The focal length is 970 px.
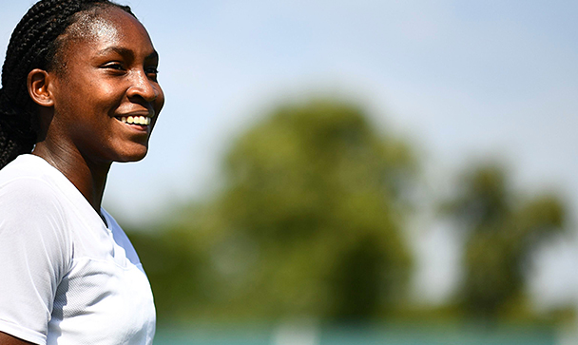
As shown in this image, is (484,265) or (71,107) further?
(484,265)

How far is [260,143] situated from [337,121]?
4.25m

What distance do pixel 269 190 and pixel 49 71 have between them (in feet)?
141

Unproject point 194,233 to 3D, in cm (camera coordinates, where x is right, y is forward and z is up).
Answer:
(-451, 4596, -290)

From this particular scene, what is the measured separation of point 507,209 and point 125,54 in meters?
44.3

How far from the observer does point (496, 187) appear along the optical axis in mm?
44758

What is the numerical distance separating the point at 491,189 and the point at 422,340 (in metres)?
34.9

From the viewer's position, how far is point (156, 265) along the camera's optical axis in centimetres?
4567

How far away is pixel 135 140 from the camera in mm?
2079

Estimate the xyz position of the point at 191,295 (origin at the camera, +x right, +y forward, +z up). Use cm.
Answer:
(-460, 4541, -579)

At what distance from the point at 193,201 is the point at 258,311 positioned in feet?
22.4

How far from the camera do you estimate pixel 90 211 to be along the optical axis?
6.51 ft

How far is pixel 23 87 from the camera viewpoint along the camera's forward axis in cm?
217

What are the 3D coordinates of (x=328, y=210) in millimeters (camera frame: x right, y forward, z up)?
(1831, 44995, -1769)

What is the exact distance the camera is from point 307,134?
4738cm

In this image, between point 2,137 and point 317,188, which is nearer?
point 2,137

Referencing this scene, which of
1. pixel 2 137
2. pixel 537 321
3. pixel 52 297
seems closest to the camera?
pixel 52 297

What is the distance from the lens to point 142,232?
4507cm

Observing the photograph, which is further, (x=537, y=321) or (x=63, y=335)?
(x=537, y=321)

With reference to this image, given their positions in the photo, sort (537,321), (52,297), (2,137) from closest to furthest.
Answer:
(52,297) < (2,137) < (537,321)

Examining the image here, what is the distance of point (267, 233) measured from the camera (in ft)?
147

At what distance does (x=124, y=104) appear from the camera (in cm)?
206

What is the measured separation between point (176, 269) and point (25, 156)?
145 feet
